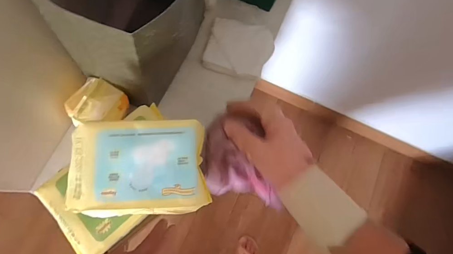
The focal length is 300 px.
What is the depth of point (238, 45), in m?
0.521
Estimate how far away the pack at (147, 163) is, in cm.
26.4
